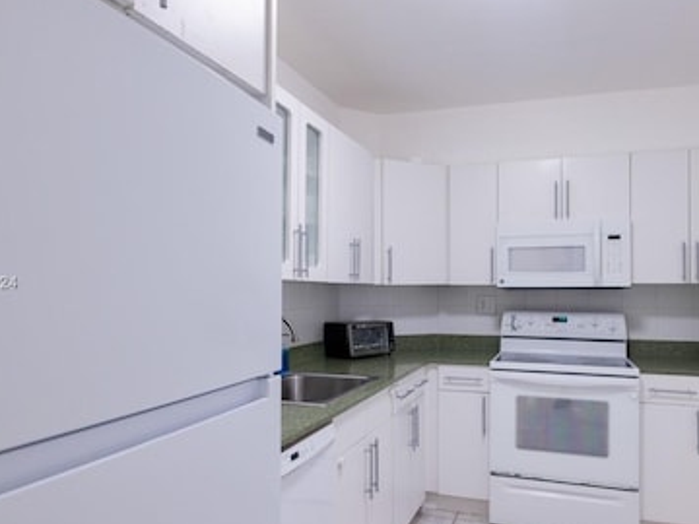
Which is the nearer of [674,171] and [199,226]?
[199,226]

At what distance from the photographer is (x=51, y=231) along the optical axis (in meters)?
0.61

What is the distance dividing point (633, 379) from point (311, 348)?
1724mm

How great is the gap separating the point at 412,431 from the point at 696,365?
5.06 ft

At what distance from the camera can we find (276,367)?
43.6 inches

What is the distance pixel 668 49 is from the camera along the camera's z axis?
238cm

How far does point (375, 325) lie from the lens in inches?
118

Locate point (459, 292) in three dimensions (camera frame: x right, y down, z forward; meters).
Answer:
(0.74, 0.20, 3.30)

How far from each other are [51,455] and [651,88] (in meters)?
3.32

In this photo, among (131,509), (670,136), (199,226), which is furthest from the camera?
(670,136)

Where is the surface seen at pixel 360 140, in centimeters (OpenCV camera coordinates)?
(9, -80, 343)

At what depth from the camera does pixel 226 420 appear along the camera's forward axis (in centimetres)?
90

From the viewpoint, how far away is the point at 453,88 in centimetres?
297

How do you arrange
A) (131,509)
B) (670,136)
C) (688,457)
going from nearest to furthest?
(131,509)
(688,457)
(670,136)

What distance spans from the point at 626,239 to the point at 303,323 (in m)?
1.84

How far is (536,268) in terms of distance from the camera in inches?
110

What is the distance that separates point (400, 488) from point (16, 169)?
219cm

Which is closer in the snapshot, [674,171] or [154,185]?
[154,185]

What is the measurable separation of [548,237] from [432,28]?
127cm

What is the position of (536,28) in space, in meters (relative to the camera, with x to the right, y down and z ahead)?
(0.84, -1.03, 2.23)

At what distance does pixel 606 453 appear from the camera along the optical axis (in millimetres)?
2380

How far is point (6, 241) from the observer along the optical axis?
568mm

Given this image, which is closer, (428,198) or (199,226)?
(199,226)
